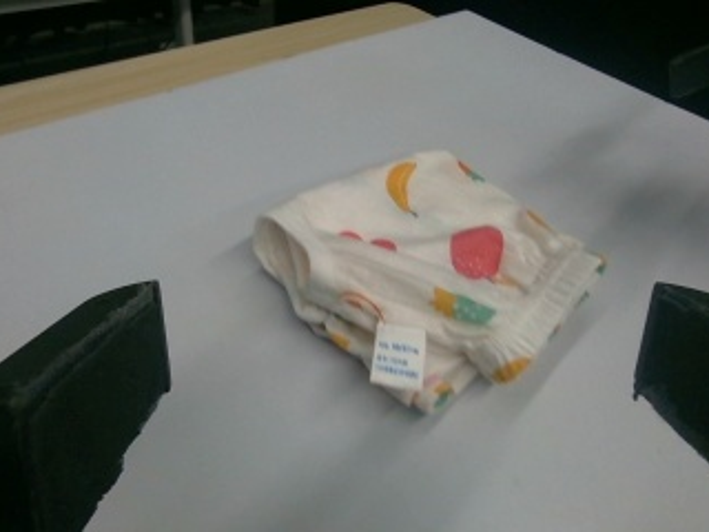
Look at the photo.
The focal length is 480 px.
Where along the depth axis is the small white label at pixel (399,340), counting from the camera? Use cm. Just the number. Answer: 19.5
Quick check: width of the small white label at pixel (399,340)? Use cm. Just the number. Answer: 1.9
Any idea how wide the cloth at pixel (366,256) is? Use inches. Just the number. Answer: 5.3
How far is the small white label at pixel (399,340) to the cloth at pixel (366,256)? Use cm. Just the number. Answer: 4.3
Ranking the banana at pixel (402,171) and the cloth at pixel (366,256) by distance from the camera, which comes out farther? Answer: banana
